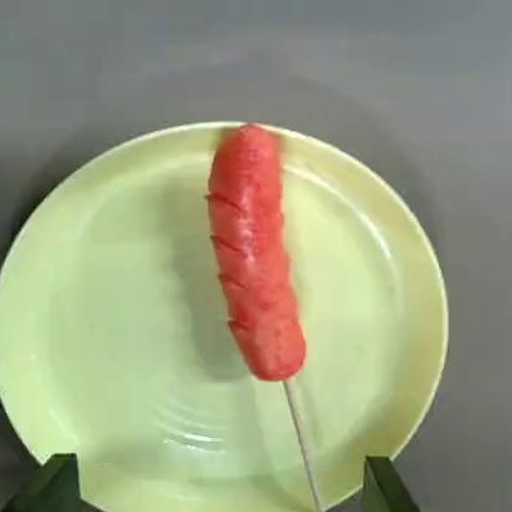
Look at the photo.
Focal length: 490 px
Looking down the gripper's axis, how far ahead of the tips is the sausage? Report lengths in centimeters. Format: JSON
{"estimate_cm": 3}

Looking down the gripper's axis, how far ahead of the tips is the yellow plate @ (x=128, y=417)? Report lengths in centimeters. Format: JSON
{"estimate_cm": 6}

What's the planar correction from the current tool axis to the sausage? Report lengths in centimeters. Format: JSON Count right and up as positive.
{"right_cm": 1, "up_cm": 7}

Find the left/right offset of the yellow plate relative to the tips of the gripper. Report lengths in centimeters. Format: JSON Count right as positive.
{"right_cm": -5}

